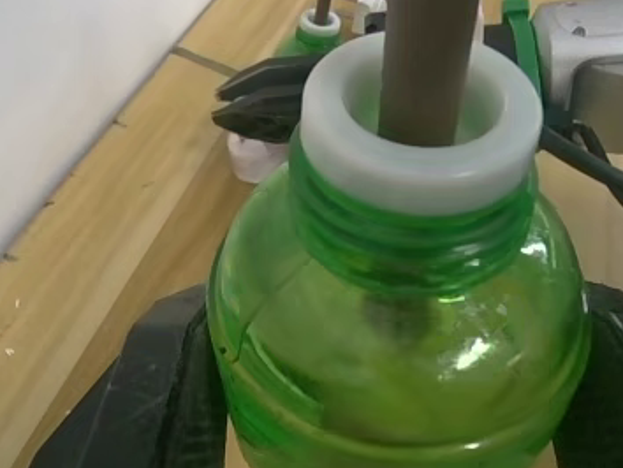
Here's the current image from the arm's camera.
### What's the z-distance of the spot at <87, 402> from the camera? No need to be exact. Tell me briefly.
From the lens, the spot at <87, 402> is about 7 cm away.

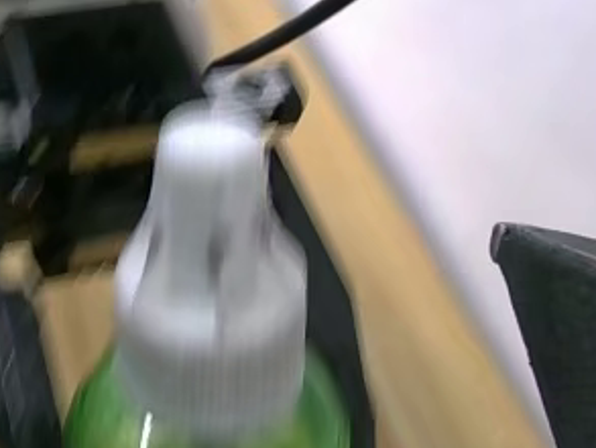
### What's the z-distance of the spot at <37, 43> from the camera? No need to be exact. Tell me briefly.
From the lens, the spot at <37, 43> is about 15 cm away.

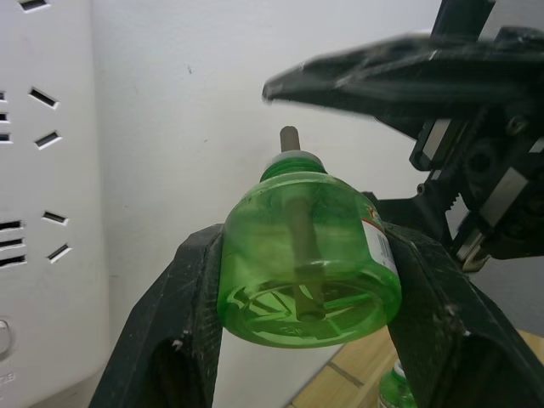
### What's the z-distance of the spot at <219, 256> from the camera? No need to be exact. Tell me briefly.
From the lens, the spot at <219, 256> is about 8 cm away.

